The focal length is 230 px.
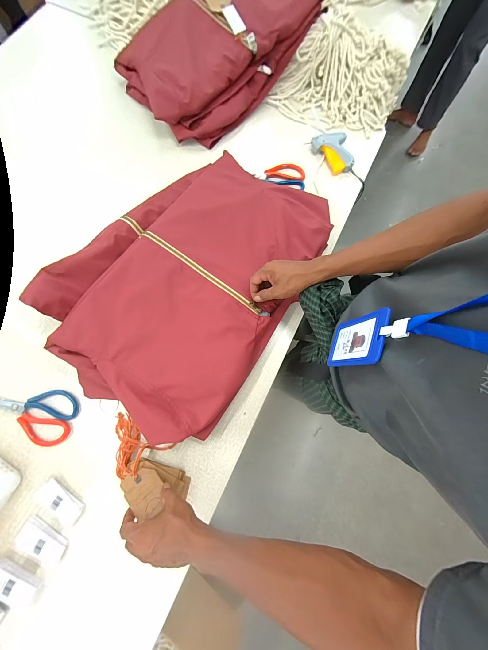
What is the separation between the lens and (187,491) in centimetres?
44.6

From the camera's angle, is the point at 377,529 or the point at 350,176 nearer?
the point at 350,176

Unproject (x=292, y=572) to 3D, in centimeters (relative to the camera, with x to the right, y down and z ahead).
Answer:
(5.2, 27.0, 25.4)

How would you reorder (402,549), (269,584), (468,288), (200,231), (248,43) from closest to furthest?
(468,288), (269,584), (200,231), (248,43), (402,549)

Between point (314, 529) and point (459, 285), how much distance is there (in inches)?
52.31

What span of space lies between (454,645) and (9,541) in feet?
2.13

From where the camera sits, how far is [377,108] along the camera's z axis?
0.66 metres

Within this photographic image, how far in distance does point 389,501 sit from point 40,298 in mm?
1492

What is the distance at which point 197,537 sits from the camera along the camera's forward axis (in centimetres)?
30.8

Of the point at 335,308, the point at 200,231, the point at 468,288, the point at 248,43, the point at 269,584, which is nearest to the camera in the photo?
the point at 468,288

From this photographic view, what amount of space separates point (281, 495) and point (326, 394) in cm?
100.2

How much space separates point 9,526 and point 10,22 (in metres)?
2.75

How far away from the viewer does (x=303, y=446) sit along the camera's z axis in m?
1.19

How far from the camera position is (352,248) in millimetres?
376

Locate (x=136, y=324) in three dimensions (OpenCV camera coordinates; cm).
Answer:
(-20.5, 0.0, 44.3)

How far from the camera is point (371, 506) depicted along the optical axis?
42.65 inches

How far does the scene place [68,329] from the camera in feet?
1.41

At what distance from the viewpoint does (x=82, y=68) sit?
2.709ft

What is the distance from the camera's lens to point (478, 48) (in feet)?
3.76

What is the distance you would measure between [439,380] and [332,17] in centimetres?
96.8

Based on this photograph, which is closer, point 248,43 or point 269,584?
point 269,584

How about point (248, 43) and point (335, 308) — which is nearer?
point (335, 308)

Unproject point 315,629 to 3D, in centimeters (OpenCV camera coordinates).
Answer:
(6.9, 29.4, 22.5)
